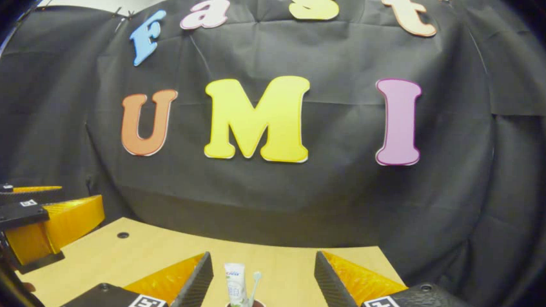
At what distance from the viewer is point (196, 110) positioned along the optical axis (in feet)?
2.756

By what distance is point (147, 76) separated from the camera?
90.9cm

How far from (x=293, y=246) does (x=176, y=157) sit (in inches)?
26.62

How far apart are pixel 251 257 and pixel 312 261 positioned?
0.763 ft

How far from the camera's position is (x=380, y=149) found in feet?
2.211

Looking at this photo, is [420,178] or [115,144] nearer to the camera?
[420,178]

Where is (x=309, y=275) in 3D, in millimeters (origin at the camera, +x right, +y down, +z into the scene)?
(124, 455, 571)

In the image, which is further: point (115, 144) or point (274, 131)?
point (115, 144)

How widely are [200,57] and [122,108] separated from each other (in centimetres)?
58.5

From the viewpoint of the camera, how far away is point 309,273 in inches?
22.82

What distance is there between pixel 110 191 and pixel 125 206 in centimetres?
17.3

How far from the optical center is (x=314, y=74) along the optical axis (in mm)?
730

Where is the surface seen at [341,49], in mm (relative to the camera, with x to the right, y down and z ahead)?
(272, -470, 699)

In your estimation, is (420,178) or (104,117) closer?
(420,178)

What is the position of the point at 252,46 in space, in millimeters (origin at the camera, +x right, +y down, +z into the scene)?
(-85, -530, 785)

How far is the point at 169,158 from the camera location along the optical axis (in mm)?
878

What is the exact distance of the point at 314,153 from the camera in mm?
737

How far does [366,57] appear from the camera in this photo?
67.7 centimetres

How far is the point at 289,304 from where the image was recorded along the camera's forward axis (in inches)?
16.98

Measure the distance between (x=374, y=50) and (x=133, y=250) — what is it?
1.360 meters

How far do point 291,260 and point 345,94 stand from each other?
721 mm
